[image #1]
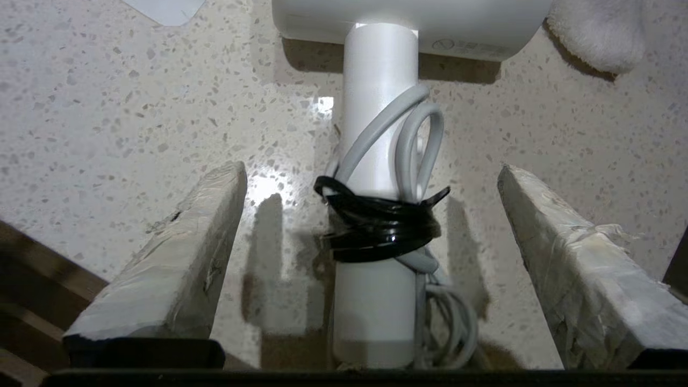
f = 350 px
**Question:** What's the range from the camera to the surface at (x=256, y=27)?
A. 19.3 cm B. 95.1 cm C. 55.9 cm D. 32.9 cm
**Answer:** A

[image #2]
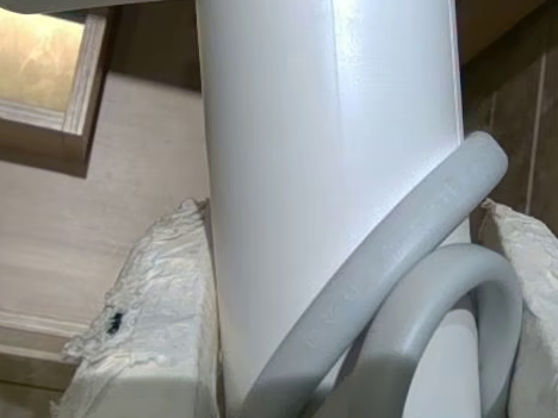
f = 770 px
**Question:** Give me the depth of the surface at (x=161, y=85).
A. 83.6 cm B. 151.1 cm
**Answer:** A

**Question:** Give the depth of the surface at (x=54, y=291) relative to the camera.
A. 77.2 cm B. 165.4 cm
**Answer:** A

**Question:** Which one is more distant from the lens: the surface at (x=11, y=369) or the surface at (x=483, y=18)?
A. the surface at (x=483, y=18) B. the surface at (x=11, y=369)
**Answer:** B

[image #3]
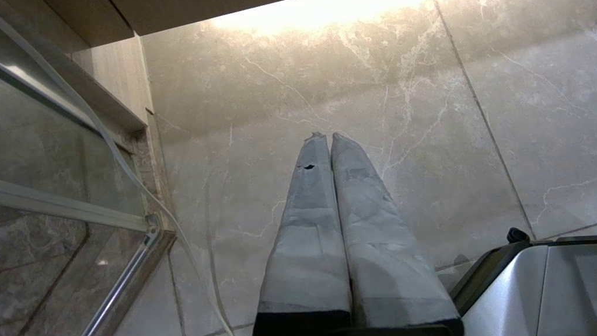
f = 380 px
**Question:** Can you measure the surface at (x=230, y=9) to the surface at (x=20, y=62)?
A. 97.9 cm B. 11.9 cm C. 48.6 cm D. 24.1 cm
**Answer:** D

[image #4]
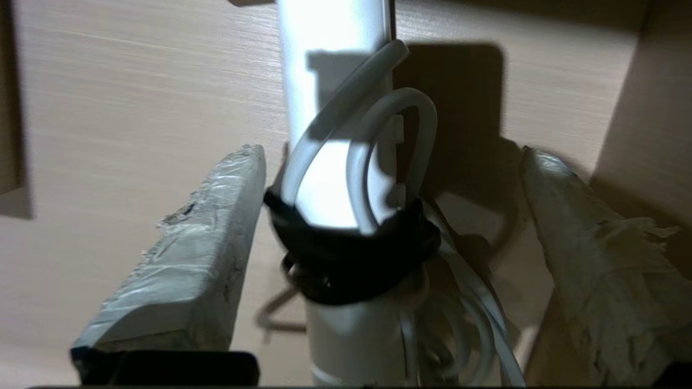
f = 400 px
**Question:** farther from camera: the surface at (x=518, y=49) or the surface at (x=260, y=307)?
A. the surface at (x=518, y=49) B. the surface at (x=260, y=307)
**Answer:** B

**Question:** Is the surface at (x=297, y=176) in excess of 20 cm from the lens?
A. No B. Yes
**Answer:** A

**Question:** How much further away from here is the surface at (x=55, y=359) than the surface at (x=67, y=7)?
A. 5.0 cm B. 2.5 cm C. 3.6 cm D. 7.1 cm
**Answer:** A

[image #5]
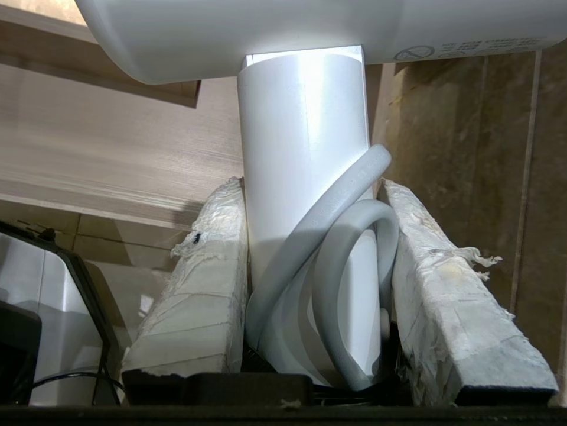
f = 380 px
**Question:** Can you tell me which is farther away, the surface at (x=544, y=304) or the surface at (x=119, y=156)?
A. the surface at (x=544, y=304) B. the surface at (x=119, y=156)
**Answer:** B

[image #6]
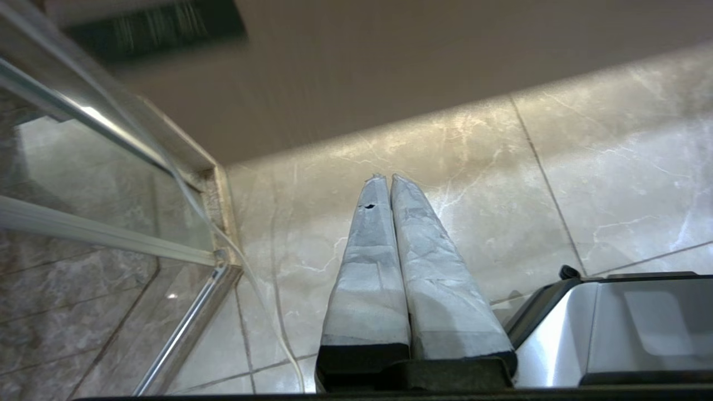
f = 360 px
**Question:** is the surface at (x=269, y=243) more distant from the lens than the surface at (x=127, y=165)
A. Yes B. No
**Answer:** A

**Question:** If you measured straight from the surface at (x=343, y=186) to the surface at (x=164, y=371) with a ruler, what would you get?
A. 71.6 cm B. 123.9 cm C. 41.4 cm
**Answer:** C

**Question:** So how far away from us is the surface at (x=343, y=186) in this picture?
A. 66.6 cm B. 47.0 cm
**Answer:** A

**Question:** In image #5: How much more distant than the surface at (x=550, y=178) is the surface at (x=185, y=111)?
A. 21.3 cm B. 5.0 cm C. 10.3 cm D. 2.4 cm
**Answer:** A

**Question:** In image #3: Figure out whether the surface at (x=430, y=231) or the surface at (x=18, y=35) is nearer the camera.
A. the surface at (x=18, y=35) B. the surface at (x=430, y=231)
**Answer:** A

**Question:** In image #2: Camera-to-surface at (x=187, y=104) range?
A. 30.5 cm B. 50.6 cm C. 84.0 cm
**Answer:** C

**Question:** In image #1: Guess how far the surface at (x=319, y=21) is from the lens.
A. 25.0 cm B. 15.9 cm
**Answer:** B

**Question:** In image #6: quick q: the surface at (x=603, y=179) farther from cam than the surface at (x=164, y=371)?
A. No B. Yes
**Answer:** B

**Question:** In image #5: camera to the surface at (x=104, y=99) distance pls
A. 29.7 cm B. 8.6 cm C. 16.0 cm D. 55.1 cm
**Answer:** D

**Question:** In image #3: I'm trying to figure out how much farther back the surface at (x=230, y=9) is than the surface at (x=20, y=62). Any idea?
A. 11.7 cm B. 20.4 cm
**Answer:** A

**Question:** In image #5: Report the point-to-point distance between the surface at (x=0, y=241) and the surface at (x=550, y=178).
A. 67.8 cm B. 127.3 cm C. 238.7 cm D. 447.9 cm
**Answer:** A

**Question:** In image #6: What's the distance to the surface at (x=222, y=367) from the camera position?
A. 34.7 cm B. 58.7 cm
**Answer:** B

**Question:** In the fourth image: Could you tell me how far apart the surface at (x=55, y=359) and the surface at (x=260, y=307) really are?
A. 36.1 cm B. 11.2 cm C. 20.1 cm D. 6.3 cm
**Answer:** B

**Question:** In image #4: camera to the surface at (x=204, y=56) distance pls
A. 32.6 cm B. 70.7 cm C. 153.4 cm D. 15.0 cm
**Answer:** D

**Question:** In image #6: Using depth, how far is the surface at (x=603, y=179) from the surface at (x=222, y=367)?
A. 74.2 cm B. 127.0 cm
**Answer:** A

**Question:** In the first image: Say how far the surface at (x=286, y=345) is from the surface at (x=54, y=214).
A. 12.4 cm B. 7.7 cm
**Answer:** A

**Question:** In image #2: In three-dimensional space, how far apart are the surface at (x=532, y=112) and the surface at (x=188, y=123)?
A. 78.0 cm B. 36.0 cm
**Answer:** B

